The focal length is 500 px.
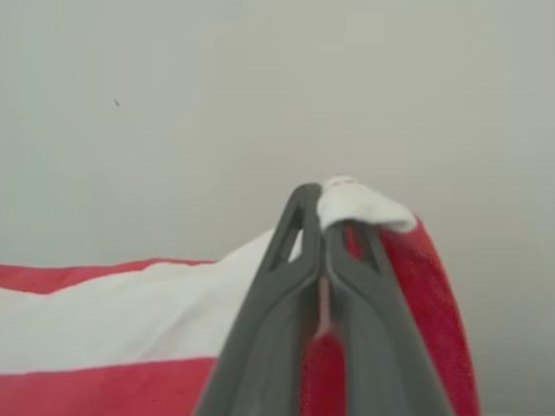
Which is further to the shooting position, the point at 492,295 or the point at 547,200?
the point at 492,295

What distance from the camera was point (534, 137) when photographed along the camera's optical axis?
370 mm

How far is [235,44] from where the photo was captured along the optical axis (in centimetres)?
42.5

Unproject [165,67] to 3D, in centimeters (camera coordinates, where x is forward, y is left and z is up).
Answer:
(46.1, 10.1, 12.9)

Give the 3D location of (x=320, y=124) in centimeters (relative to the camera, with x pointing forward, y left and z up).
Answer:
(43.2, -3.9, 7.5)

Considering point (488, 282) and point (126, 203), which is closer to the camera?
point (488, 282)

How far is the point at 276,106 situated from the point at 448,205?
0.18m

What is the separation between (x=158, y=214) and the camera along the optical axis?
55.1 centimetres

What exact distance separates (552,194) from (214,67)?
0.32m

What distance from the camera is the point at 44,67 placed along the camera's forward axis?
509mm

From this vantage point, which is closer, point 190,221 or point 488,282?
point 488,282

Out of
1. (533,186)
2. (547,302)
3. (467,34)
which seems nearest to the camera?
(467,34)

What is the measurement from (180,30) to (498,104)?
0.28 m

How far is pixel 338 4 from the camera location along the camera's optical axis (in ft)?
1.24

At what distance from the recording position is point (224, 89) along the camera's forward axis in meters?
0.45

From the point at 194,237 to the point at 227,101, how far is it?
0.546 ft

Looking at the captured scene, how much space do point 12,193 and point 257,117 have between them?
33.9cm

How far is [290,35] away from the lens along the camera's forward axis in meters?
0.40

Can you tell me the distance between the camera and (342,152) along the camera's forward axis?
1.438ft

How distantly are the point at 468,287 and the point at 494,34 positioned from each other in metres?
0.24

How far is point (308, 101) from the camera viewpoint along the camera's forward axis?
42.6 cm

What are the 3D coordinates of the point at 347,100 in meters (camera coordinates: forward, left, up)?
(0.413, -0.060, 0.092)

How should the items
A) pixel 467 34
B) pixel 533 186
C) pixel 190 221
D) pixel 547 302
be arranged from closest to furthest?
pixel 467 34, pixel 533 186, pixel 547 302, pixel 190 221
